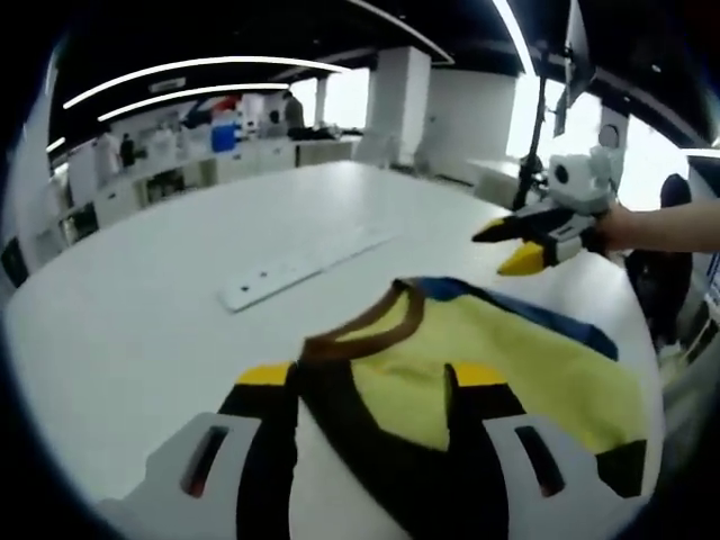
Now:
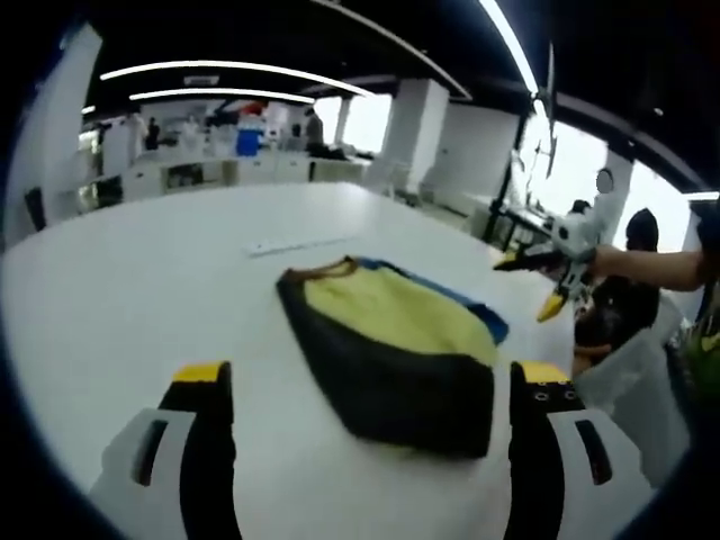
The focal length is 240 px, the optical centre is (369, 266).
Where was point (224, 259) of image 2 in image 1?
[192, 325]
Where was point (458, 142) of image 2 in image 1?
[446, 108]
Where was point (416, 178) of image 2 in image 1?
[409, 149]
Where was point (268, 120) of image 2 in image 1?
[244, 113]
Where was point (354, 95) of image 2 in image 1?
[330, 73]
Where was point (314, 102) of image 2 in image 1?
[289, 88]
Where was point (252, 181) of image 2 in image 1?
[234, 177]
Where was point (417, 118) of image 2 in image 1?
[401, 88]
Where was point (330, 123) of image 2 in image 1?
[308, 105]
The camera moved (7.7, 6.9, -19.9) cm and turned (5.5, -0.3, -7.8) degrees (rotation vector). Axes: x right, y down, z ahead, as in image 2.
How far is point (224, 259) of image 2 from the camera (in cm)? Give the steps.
Match in image 1: (192, 325)
Lens distortion: too large to triangulate
Depth ~ 39.5 cm
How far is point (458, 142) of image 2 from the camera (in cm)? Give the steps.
Match in image 1: (446, 108)
Lens distortion: too large to triangulate
Depth ~ 429.3 cm
